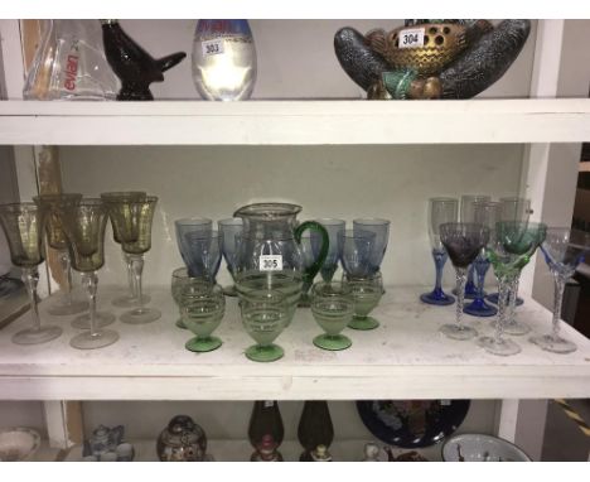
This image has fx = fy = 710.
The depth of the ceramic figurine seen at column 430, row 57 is 943 millimeters.
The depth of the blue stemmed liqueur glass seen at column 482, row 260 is 1090 millimeters.
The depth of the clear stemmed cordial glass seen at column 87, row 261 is 999 millimeters.
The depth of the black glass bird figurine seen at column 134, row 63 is 962 millimeters.
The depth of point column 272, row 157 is 1144 millimeters.
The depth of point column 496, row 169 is 1149 millimeters.
